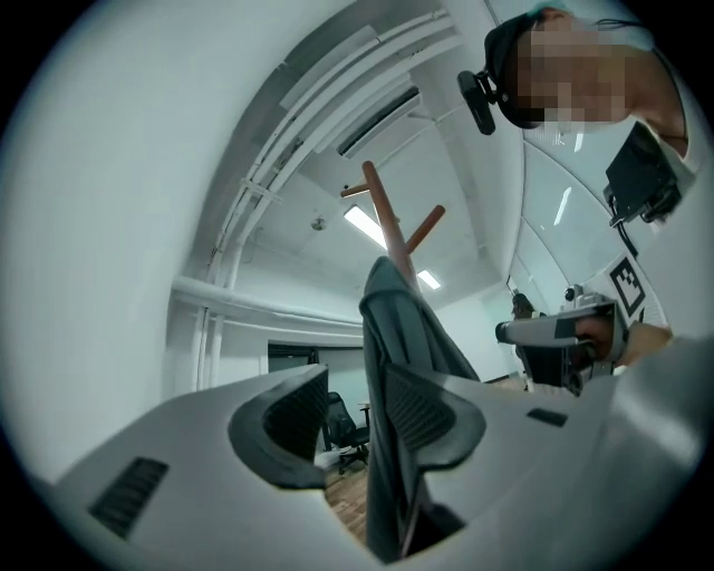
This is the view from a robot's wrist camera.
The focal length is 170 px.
[INFO] point [445, 202] camera range: 7.7 feet
[INFO] point [270, 313] depth: 5.4 feet
[INFO] 3D dist point [328, 272] to point [447, 248]: 8.5 feet
[INFO] camera range to point [447, 248]: 11.0 feet
[INFO] farthest of point [239, 225] and point [306, 283]: point [306, 283]
[INFO] distance camera to point [328, 272]: 9.9 feet
